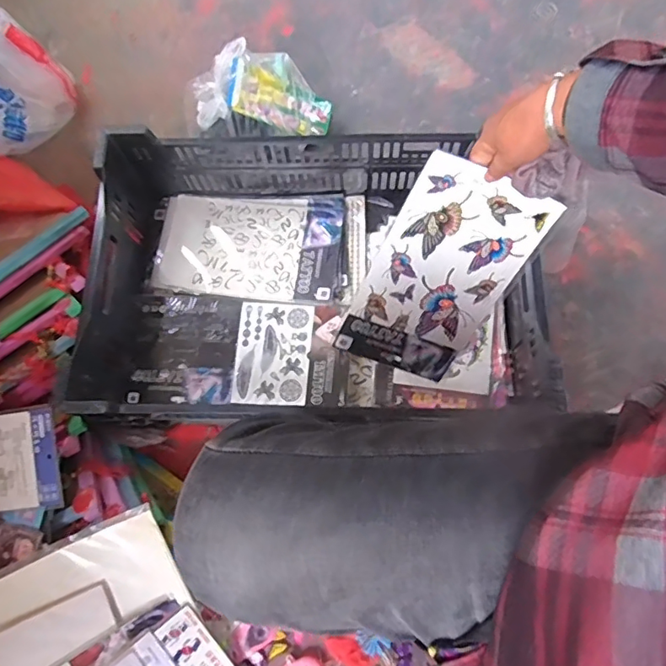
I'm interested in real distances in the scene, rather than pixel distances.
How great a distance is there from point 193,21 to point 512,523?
1084 millimetres

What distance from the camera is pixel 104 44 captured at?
39.68 inches

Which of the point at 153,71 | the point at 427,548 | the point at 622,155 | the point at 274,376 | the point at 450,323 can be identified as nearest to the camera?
the point at 427,548

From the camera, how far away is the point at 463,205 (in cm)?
56.2

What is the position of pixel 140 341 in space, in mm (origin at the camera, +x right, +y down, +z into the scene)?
(-293, 12, 786)

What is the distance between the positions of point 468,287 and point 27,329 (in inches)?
23.04

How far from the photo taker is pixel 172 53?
1.00 metres

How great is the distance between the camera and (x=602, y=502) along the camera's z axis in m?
0.22

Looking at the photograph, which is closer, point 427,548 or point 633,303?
point 427,548

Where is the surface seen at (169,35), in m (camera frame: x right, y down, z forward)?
(-0.319, -0.582, 1.012)

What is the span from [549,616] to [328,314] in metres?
0.59

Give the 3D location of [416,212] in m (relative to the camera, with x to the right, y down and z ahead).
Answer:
(0.091, -0.131, 0.561)

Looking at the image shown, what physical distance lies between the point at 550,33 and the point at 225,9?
0.63 m

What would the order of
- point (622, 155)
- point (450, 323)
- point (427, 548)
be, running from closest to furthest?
point (427, 548), point (622, 155), point (450, 323)

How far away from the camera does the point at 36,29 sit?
1022 millimetres

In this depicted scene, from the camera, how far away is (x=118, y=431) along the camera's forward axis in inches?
29.15

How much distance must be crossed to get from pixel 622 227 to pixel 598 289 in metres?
0.13

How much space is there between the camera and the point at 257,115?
82.1cm

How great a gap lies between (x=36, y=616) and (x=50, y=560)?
0.06 metres

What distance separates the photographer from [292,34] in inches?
39.44

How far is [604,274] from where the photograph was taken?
82.2 centimetres

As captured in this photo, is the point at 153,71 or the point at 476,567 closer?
the point at 476,567

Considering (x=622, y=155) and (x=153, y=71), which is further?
(x=153, y=71)
